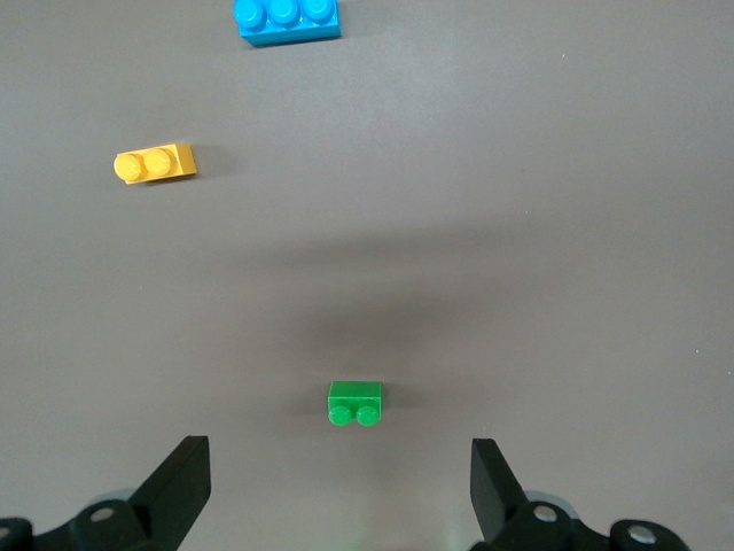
farther from lens, pixel [104, 118] or pixel [360, 445]:
pixel [360, 445]
more distant of the green brick near [354, 405] / pixel [398, 25]:
the green brick near [354, 405]
the yellow block near [154, 164] distance to camera:
45 cm
pixel [713, 204] range from camera:
48 cm
